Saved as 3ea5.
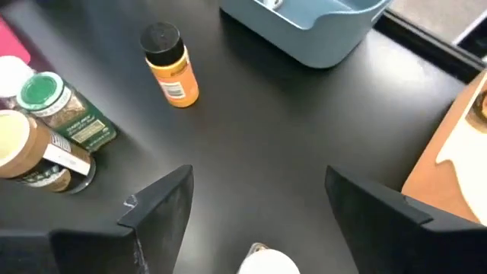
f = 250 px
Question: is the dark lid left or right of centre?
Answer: left

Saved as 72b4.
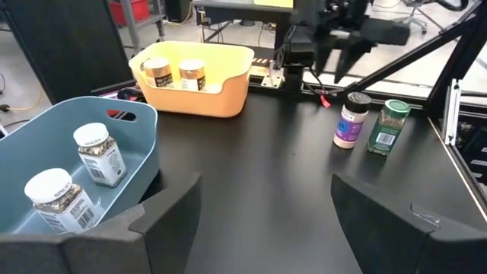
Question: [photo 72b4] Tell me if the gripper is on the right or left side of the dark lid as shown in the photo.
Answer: left

